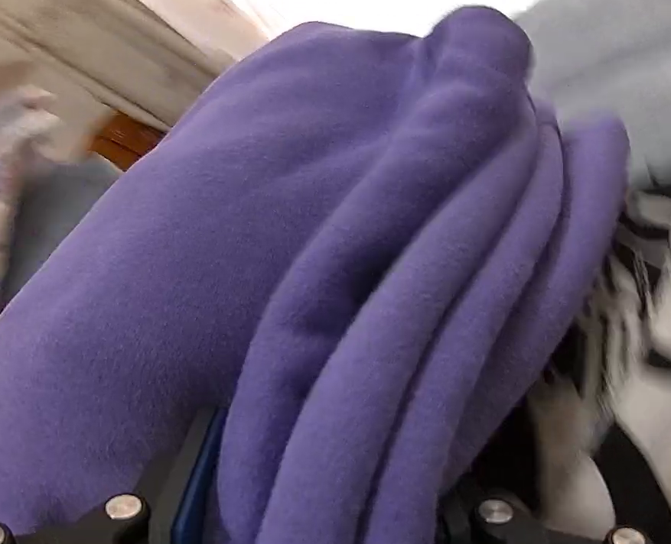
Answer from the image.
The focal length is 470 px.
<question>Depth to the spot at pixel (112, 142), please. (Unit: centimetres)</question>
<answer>123.2 cm, roughly.</answer>
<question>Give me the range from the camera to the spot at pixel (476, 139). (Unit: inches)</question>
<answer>Estimated at 3.8 in.</answer>
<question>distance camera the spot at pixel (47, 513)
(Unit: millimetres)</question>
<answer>Somewhere near 79 mm.</answer>
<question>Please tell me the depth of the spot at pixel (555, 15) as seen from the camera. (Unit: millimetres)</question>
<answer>Around 572 mm.</answer>
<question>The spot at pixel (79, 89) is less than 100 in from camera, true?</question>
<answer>Yes</answer>
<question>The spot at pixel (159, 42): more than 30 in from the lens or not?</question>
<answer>Yes</answer>
